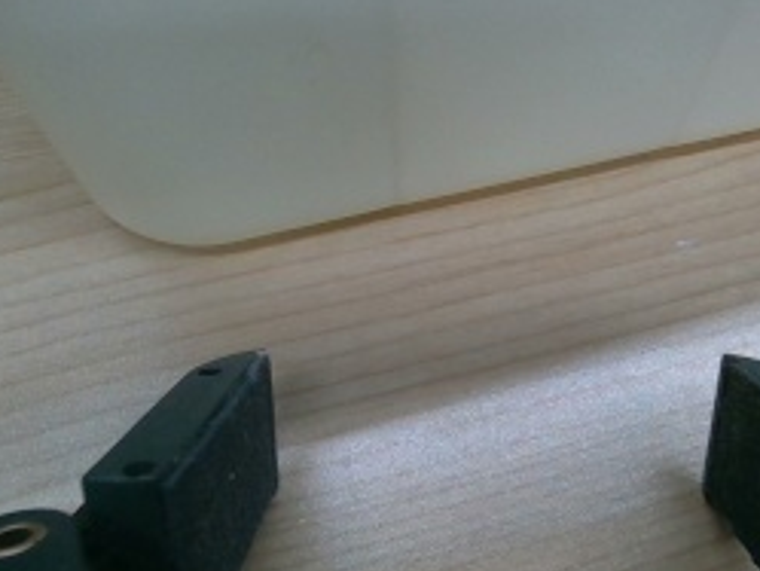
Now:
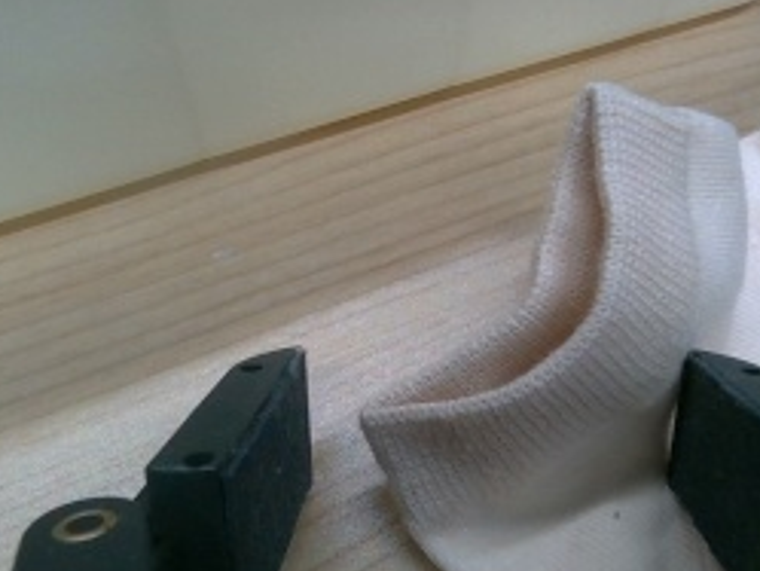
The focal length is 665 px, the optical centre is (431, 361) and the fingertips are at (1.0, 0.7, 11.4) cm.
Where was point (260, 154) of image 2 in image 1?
[704, 148]
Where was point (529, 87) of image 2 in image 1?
out of view
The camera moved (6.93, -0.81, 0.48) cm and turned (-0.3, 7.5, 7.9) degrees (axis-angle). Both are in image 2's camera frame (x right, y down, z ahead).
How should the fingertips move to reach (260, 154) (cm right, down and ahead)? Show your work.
Same point in image 1: (704, 148)
Lens distortion: small
Without the rotation = (704, 148) rotated by (0.3, -7.5, -7.9) degrees = (577, 125)
Disparity in x = 577 − 260 = 317 px
Pixels from centre = 577 − 431 = 146 px
Depth = (focal length × move right − pixels from centre × move ahead) ÷ disparity = (665 × 6.93 − 146 × 0.48) ÷ 317 = (4608.45 − 70.08) ÷ 317 = 4538.37 ÷ 317 = 14.3 cm
Right of the camera = (x − centre x) × depth ÷ focal length = (260 − 431) × 14.3 ÷ 665 = -3.7 cm
Down from the camera = (y − centre y) × depth ÷ focal length = (154 − 361) × 14.3 ÷ 665 = -4.5 cm
From the fingertips = (right, down, depth) − fingertips = (-3.7, -4.5, 14.3) − (1.0, 0.7, 11.4) = (-4.7, -5.2, 2.9) cm
Between the fingers? no
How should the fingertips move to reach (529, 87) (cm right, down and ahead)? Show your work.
Same point in image 1: out of view, so can't triangulate
Depth by eye ≈ 15.8 cm
Right of the camera = (x − centre x) × depth ÷ focal length = (529 − 431) × 15.8 ÷ 665 = 2.3 cm
Down from the camera = (y − centre y) × depth ÷ focal length = (87 − 361) × 15.8 ÷ 665 = -6.5 cm
From the fingertips = (right, down, depth) − fingertips = (2.3, -6.5, 15.8) − (1.0, 0.7, 11.4) = (1.3, -7.2, 4.4) cm
Between the fingers? no
